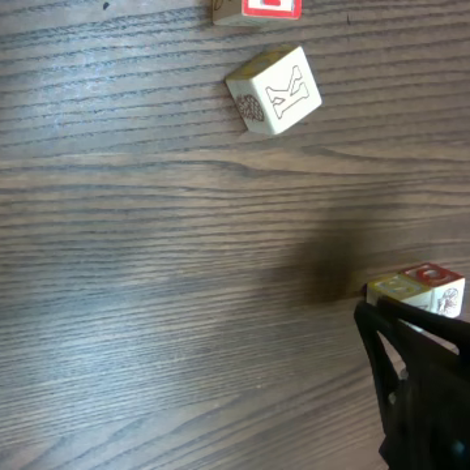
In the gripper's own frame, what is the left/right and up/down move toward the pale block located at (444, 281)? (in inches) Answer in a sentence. The sideways and vertical offset from the gripper's axis to the pale block located at (444, 281) is 7.1 inches right and 3.2 inches down.
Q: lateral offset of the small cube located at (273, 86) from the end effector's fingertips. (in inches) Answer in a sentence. For the fingers to line up with the small cube located at (273, 86), the hand should shift 1.7 inches right.
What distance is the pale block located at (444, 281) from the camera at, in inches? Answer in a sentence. The pale block located at (444, 281) is at a depth of 11.3 inches.
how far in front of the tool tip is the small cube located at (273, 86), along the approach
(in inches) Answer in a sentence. Along the tool axis, the small cube located at (273, 86) sits beyond the tool tip by 5.3 inches.
